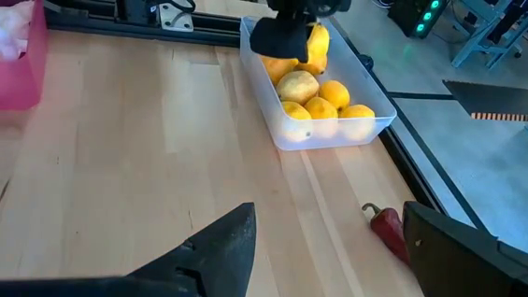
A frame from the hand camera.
Operator: Suppose the dark red chili pepper at column 386, row 223 stays put and the fruit at column 296, row 89 is blown away from it. Would the fruit at column 296, row 89 drift to the right in the photo?
A) no
B) yes
Robot: A
Operator: Interpolating halfway from the dark red chili pepper at column 386, row 223 toward the fruit at column 296, row 89, is the new point to the right or left of where you started?
A) right
B) left
Robot: B
